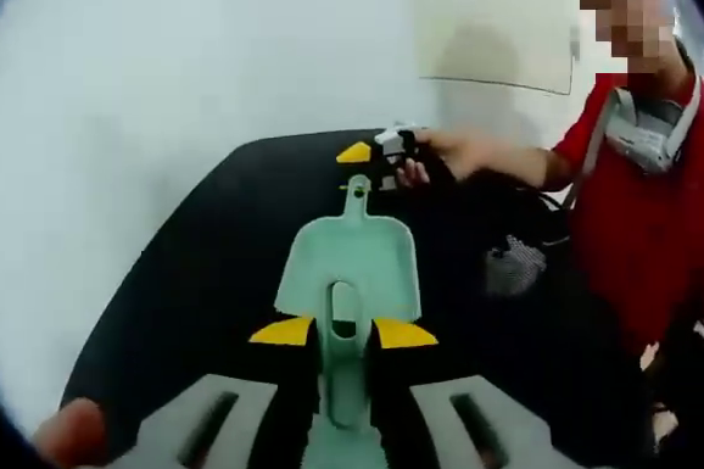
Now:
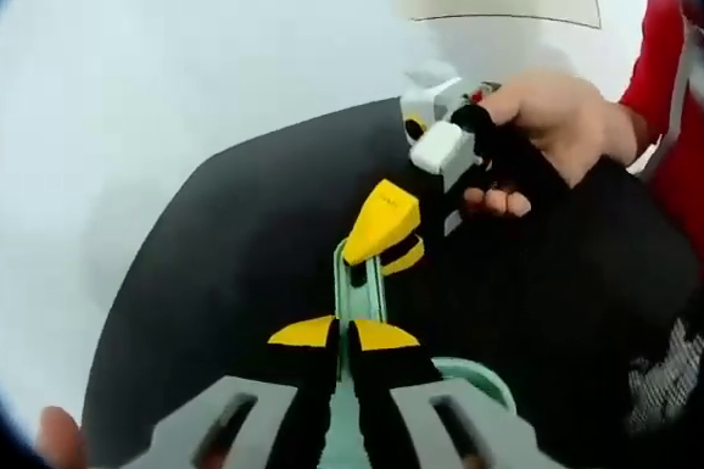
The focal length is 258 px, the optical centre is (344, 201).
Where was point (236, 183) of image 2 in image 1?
[279, 161]
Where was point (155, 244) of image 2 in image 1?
[209, 187]
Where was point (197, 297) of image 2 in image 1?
[251, 214]
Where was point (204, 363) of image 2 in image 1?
[254, 243]
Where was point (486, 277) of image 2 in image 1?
[416, 221]
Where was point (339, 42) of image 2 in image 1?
[368, 83]
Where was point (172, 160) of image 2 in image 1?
[226, 135]
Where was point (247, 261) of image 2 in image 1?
[289, 200]
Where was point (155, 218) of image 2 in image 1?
[207, 172]
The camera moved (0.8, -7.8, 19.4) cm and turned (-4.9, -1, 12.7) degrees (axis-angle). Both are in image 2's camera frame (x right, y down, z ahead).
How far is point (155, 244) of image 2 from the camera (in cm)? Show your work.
Same point in image 1: (209, 187)
Lens distortion: too large to triangulate
Depth ≈ 32.9 cm
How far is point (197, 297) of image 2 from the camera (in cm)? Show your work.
Same point in image 1: (251, 214)
Lens distortion: too large to triangulate
Depth ≈ 21.9 cm
